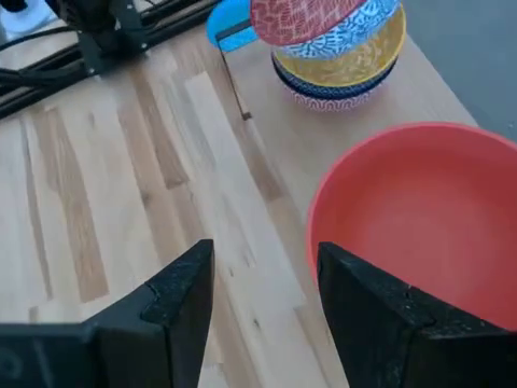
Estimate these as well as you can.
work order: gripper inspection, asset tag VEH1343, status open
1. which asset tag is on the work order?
the asset tag is VEH1343.
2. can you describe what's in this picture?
a robot gripper's black fingers are over a wooden tabletop with a big plain container on the right, a pile of colorful patterned bowls at the top, and some black equipment with cables in the top left.
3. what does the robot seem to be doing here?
it looks like it's handling or sorting bowls on a table, though the exact task isn't clear.
4. Which way is the red bowl at pixel 446,227 from the gripper, left or right?
right
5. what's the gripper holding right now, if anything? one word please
nothing
